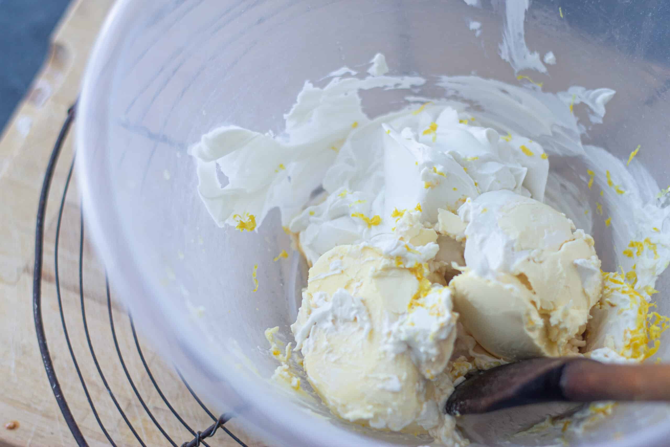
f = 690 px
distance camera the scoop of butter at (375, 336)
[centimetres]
25.0 centimetres

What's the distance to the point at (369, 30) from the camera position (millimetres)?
315 millimetres

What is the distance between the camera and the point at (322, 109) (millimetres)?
328 millimetres

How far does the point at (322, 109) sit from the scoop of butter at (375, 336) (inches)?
4.9 inches

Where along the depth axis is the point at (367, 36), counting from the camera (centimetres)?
31.6 centimetres

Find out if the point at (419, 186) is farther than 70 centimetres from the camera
no

